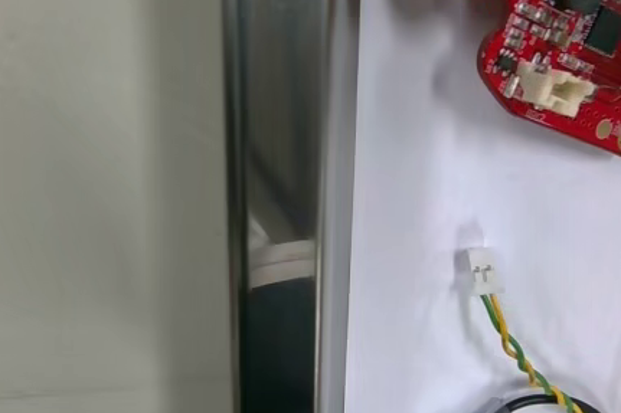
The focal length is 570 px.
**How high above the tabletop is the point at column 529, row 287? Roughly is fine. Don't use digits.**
Zero millimetres.

